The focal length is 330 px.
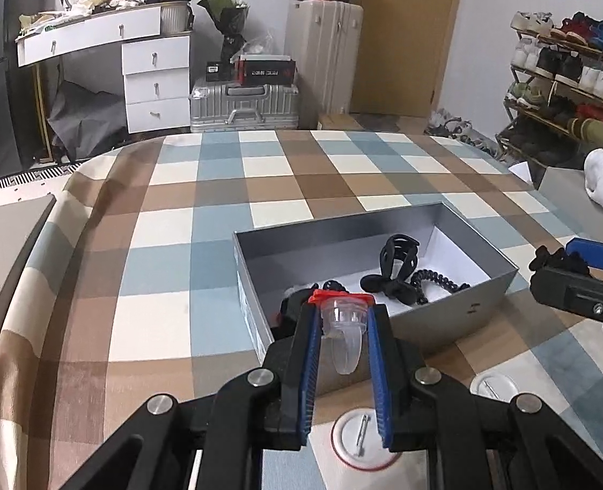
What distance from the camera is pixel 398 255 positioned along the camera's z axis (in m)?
0.247

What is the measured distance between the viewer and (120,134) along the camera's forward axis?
1443mm

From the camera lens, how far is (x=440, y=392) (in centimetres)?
6.9

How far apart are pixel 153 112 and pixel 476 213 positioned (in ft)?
5.043

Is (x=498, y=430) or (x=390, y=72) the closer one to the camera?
(x=498, y=430)

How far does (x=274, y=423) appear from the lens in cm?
7.0

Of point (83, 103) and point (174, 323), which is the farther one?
point (83, 103)

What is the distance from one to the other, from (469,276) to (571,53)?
1496 millimetres

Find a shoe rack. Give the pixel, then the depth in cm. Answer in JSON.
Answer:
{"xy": [567, 65], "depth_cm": 89.7}

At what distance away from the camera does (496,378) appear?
0.196m

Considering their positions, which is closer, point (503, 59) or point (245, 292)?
point (245, 292)

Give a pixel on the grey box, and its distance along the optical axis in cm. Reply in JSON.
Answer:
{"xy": [471, 307], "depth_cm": 19.8}

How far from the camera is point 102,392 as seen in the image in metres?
0.174

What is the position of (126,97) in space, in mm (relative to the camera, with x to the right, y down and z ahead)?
(-876, -693, 1333)

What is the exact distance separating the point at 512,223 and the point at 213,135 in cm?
47.9

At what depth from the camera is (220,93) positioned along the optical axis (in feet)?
4.033

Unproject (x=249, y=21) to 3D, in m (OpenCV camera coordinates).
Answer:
(-0.337, -1.265, 1.564)

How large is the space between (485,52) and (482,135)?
1.896ft

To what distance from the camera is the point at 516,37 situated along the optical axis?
4.426 feet
